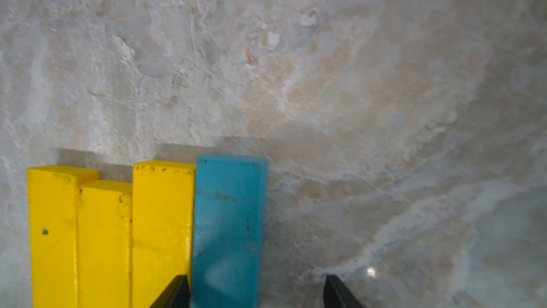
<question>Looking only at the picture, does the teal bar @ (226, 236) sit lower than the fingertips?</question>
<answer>No.</answer>
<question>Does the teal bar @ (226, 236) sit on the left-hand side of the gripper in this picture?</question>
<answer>Yes.</answer>
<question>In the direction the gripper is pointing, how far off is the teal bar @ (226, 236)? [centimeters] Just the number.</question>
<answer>0.8</answer>
